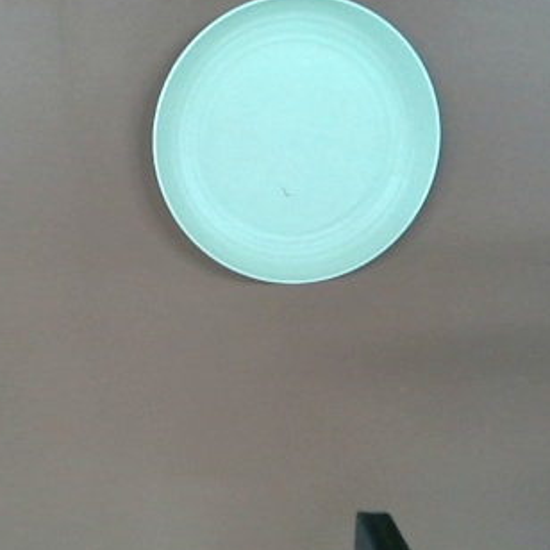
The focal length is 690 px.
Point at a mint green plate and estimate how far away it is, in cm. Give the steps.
Location: (297, 125)
Endpoints: (154, 138), (438, 138)
Size in the image = 438 − 154 = 284 px
Real size ≈ 22.3 cm
Depth = focal length × real size / size in the image = 690 × 22.3 / 284 = 54.2 cm
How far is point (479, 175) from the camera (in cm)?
56.8
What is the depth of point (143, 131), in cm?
56.4
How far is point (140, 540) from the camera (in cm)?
65.3
